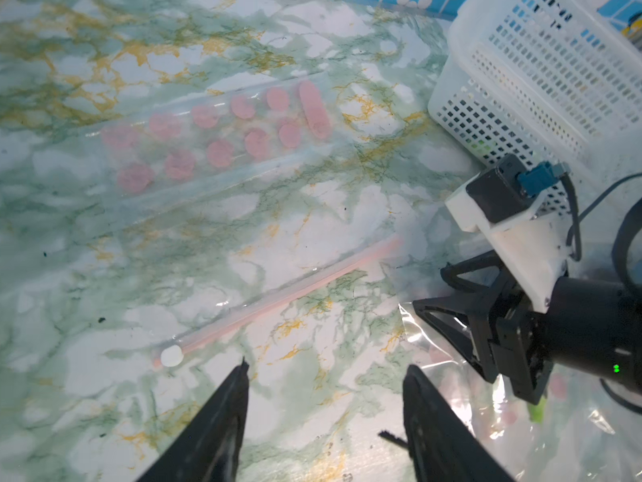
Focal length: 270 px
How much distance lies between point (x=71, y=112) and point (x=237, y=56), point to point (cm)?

18.2 cm

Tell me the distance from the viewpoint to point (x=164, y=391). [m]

0.235 m

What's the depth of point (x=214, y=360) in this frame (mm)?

249 mm

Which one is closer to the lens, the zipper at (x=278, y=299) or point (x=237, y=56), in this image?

the zipper at (x=278, y=299)

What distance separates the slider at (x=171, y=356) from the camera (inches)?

9.5 in

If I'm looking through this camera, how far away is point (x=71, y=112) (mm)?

261 mm

